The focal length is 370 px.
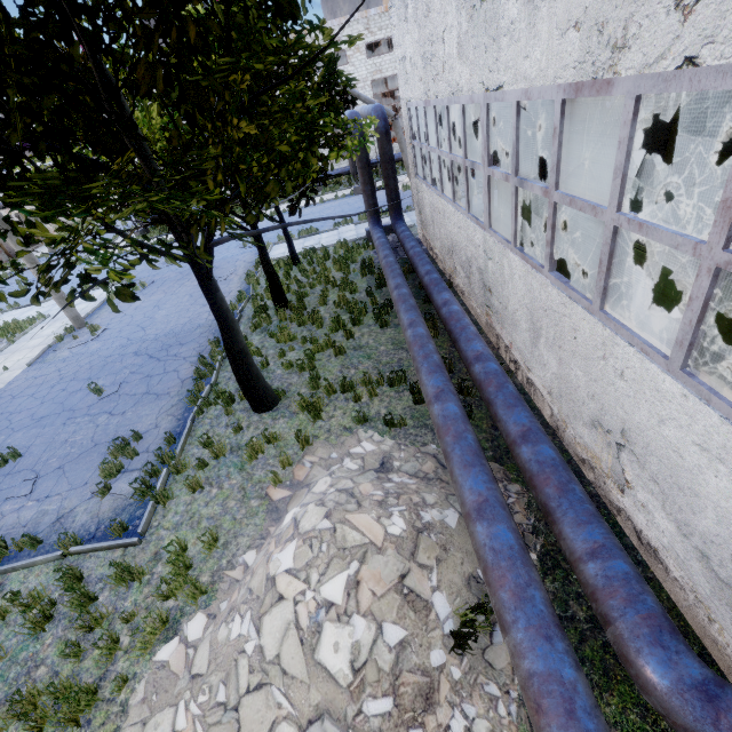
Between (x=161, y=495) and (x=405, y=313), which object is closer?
(x=161, y=495)

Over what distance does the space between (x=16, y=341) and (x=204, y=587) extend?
19.2 m

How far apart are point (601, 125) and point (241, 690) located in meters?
20.6

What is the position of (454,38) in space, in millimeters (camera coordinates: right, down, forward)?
(1759, -6502, 7262)

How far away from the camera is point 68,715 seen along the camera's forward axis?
15.1ft

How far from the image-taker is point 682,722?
2877 millimetres

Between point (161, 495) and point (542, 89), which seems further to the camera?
point (161, 495)

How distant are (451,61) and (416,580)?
9719 mm

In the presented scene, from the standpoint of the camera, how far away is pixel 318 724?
3898 millimetres

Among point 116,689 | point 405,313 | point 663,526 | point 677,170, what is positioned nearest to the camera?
point 663,526

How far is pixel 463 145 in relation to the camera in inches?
324

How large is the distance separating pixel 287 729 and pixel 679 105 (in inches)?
887

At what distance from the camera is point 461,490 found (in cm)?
484

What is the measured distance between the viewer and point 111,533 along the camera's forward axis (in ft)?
23.0

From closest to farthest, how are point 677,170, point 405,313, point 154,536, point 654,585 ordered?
1. point 654,585
2. point 154,536
3. point 405,313
4. point 677,170

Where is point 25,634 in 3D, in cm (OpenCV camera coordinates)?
(-524, 413, 564)

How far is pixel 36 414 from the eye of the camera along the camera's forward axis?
11391 millimetres

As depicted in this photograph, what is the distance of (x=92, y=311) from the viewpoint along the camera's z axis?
61.0ft

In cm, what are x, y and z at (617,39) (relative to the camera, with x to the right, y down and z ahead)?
(231, -301, 337)

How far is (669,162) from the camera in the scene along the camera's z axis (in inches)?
615

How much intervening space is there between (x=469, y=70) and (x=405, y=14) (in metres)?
5.90

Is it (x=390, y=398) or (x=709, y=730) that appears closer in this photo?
(x=709, y=730)

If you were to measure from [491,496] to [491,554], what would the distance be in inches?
27.6
